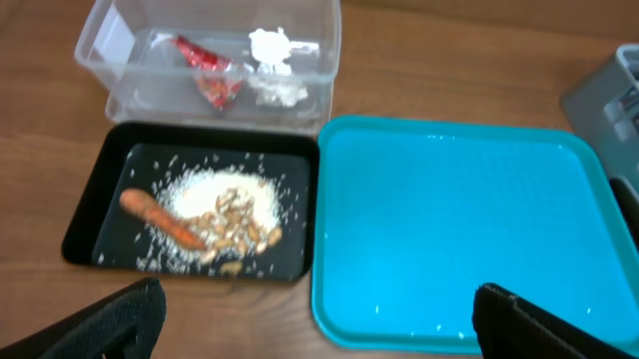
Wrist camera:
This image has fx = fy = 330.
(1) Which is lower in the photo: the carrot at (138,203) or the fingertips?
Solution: In the photo, the fingertips appear lower than the carrot at (138,203).
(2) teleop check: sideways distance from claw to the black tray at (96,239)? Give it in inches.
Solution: That's 10 in left.
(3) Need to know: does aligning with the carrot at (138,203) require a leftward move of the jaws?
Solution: yes
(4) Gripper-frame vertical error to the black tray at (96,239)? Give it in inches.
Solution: Move 6 in down.
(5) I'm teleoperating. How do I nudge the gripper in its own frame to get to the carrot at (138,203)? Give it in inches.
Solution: Go 8 in left, 5 in down and 10 in forward.
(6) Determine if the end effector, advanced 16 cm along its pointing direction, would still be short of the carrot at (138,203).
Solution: yes
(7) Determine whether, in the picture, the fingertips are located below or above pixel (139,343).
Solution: The fingertips appear above pixel (139,343) in the picture.
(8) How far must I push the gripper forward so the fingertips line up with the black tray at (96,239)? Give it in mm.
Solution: Approx. 239 mm.
